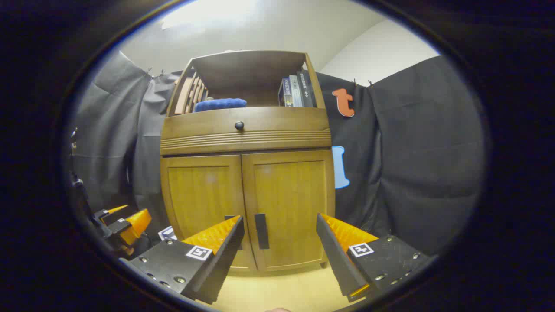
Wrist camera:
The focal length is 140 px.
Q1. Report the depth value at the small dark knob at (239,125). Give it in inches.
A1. Roughly 14.3in from the viewpoint.

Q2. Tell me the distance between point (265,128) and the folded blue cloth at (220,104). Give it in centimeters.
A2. My estimate is 18.7cm.

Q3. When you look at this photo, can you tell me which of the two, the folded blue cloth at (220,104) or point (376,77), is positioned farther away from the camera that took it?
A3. point (376,77)

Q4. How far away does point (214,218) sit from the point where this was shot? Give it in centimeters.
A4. Maybe 34.5cm.

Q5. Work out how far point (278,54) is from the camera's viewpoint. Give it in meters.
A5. Maybe 0.525m.

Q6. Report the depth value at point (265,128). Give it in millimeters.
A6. Roughly 389mm from the viewpoint.

